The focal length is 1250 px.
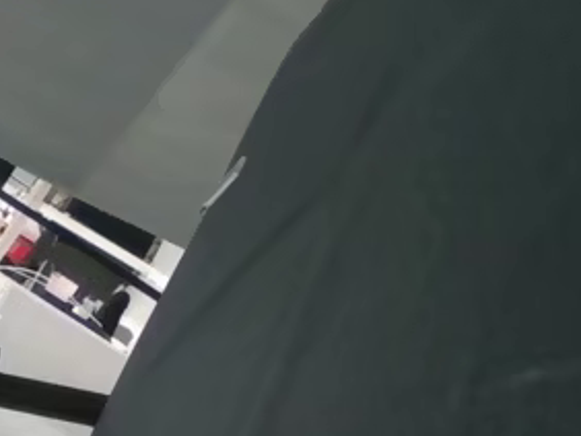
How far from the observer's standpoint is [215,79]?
1.61m

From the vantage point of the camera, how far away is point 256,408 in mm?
410

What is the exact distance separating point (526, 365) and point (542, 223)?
0.05 meters

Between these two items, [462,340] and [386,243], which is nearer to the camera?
[462,340]

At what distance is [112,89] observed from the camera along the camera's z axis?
166.6 cm

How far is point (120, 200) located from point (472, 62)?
58.18 inches

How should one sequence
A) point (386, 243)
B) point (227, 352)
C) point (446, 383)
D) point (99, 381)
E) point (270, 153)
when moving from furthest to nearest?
1. point (99, 381)
2. point (270, 153)
3. point (227, 352)
4. point (386, 243)
5. point (446, 383)

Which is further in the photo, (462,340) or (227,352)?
(227,352)

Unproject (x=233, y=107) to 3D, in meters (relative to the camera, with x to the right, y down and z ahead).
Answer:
(-0.074, -0.145, 1.645)

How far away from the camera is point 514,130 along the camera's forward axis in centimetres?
35.6

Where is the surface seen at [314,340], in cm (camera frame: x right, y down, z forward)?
(0.7, 3.9, 40.1)

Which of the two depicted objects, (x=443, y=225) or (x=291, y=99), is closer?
(x=443, y=225)

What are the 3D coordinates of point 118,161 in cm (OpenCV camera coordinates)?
(-24.7, -8.2, 179.4)

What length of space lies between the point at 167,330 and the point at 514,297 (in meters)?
0.37

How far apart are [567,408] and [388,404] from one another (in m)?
0.08

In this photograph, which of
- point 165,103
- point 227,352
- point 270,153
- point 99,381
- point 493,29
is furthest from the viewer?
point 99,381

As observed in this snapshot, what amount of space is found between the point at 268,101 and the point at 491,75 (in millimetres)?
409

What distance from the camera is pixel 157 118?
1691mm

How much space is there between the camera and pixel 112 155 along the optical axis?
178.4 cm

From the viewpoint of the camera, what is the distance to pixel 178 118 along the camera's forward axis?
168.3 cm

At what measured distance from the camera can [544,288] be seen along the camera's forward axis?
27.6cm

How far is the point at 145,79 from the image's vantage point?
1633mm

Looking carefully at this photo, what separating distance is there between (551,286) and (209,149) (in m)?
1.47
